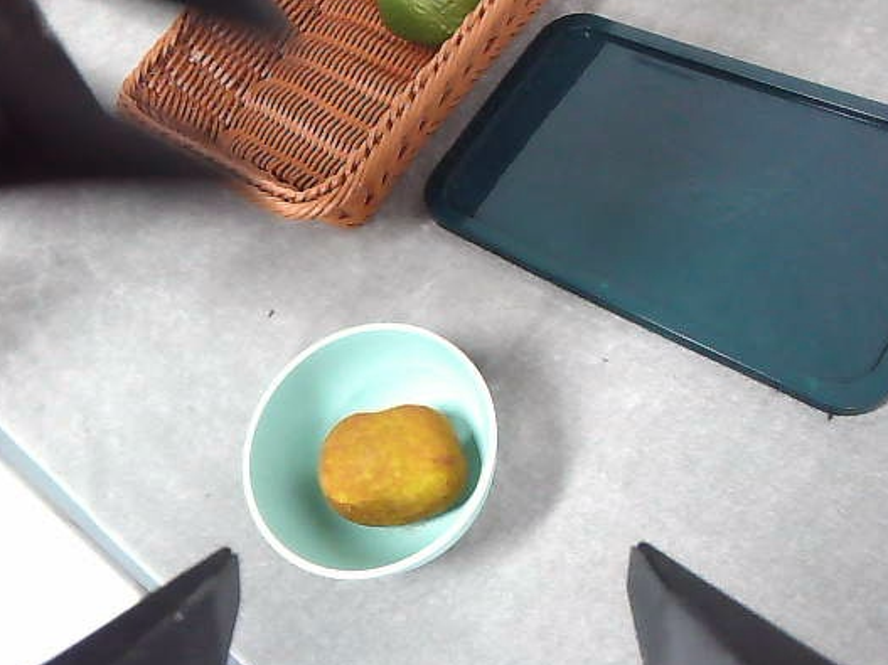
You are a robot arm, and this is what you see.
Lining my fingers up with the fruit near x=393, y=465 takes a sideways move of 18 millimetres to the left.
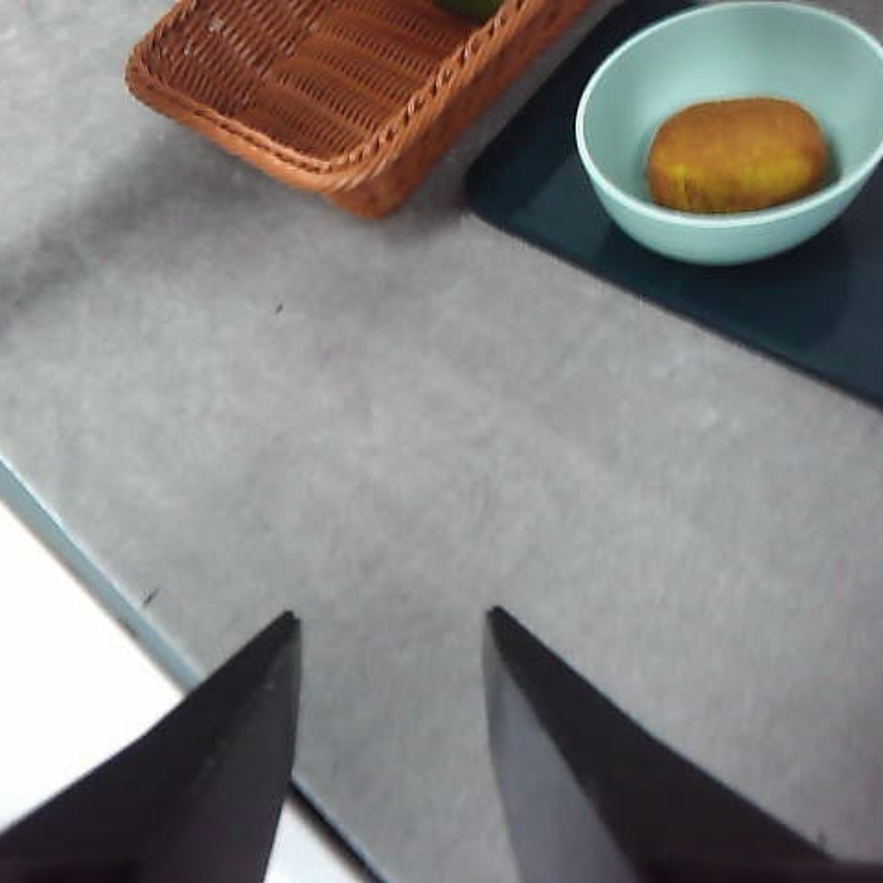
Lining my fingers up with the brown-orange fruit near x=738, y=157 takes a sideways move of 139 millimetres to the right.
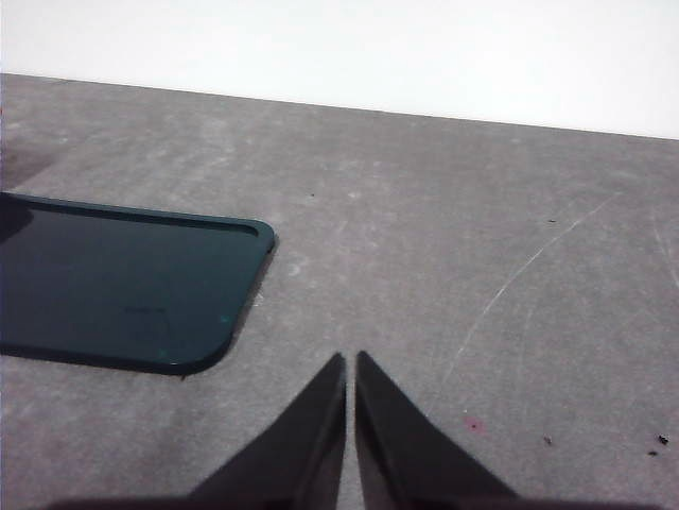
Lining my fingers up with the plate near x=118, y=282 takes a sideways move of 156 millimetres to the left.
